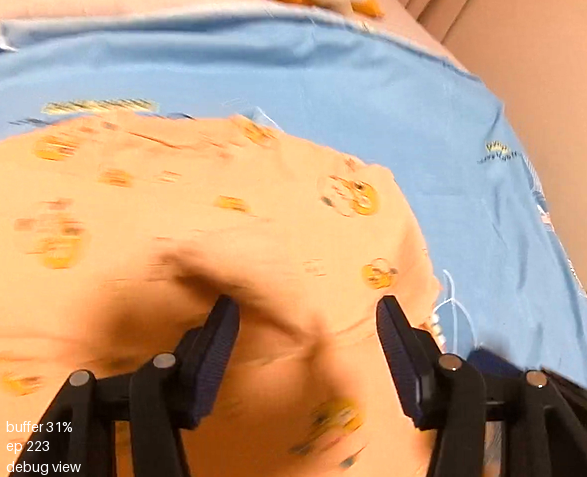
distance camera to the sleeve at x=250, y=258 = 18.6cm
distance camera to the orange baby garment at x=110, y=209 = 17.0cm
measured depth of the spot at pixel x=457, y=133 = 40.8cm
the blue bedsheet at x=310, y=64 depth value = 32.8cm
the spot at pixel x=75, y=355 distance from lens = 11.9cm
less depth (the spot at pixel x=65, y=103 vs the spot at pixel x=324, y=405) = the spot at pixel x=324, y=405
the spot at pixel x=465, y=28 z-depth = 95.2cm
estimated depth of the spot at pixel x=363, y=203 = 25.0cm
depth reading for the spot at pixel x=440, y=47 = 62.4cm
